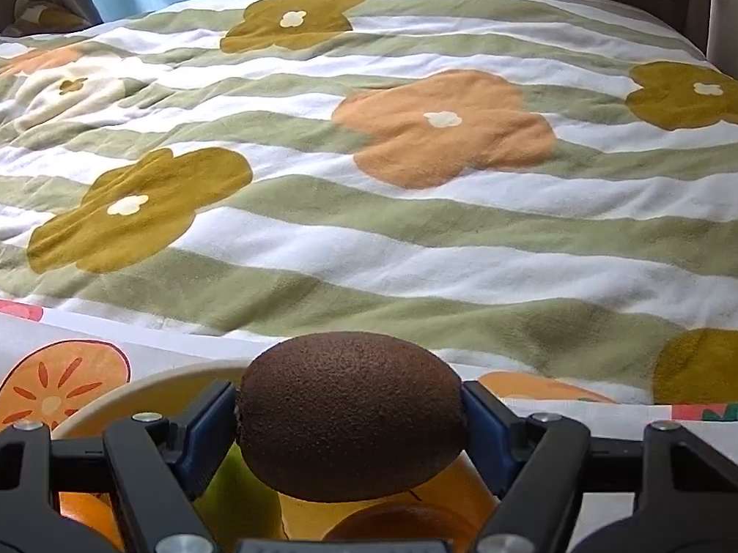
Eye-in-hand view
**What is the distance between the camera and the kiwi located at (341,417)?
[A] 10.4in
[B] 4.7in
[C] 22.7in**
[B] 4.7in

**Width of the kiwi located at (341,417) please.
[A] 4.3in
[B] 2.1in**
[B] 2.1in

